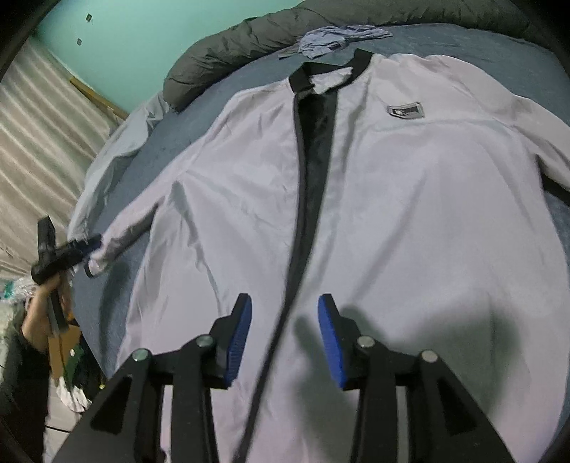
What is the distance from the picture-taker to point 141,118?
35.63 inches

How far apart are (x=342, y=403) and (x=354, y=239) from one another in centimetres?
11.9

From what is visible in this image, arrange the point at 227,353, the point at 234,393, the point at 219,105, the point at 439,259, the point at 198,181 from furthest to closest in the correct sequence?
the point at 219,105
the point at 198,181
the point at 234,393
the point at 439,259
the point at 227,353

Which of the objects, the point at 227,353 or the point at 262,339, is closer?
the point at 227,353

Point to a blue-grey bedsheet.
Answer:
(463, 39)

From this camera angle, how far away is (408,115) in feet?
0.591

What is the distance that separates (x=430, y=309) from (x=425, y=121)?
18.2cm

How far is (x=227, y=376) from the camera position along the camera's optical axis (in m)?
0.070

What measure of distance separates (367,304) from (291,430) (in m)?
0.106

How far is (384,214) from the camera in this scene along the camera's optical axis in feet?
0.512

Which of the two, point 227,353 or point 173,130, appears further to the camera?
point 173,130

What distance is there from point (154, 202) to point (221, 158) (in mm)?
147

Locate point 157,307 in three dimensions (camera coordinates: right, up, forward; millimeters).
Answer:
(-160, -78, 234)

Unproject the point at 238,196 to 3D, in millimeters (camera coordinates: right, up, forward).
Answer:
(-54, 57, 251)

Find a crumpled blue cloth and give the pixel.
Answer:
[331,39]

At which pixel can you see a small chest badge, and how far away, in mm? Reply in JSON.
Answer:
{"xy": [405, 109], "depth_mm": 186}

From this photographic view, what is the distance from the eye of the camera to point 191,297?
8.42 inches

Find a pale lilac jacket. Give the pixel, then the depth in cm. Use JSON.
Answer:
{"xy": [392, 213], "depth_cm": 15.3}

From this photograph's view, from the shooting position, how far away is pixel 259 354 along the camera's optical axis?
153 mm

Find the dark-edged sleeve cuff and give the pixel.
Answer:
[93,261]

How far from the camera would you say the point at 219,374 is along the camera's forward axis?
6.9 centimetres

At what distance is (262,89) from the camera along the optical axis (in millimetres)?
332
